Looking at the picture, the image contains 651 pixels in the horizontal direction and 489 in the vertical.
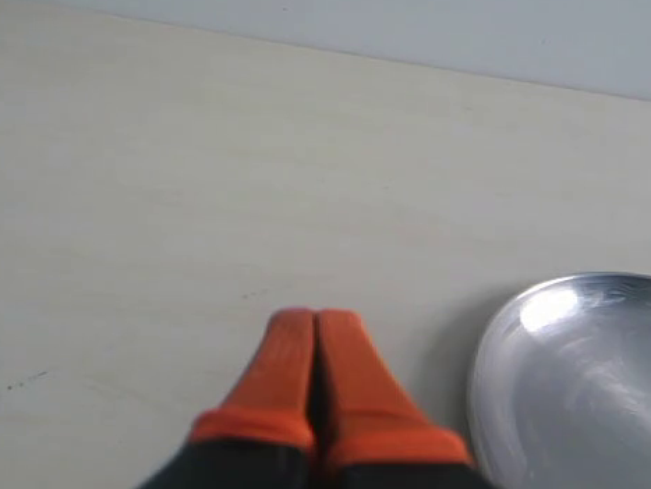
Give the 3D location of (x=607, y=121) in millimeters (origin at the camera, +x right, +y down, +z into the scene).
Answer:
(257, -112, 627)

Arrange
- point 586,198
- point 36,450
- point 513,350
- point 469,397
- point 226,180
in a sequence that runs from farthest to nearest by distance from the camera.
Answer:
1. point 586,198
2. point 226,180
3. point 513,350
4. point 469,397
5. point 36,450

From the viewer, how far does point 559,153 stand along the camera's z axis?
1.852 ft

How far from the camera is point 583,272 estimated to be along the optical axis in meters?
0.447

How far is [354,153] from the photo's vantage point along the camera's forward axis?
0.511m

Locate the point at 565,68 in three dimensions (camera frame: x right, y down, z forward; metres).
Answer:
(0.234, -0.172, 0.664)

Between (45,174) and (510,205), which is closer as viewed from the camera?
(45,174)

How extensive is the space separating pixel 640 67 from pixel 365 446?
0.684m

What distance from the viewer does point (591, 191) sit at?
0.527 meters

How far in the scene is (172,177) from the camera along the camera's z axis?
0.450 meters

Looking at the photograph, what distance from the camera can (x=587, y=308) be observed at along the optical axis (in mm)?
408

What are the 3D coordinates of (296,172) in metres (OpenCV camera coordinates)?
(-0.021, -0.051, 0.480)

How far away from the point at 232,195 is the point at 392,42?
290 mm

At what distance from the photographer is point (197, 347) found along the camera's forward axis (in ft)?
1.131

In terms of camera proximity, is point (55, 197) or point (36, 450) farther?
point (55, 197)

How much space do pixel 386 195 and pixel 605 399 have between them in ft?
0.616

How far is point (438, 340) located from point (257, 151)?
19.9 centimetres

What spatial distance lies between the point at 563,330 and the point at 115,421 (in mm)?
242

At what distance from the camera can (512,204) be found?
0.495 meters

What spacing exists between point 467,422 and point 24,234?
25.7cm

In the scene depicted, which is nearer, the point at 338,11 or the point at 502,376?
the point at 502,376

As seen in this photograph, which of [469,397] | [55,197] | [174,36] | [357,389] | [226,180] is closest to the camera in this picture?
[357,389]

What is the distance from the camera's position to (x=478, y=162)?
1.748 feet
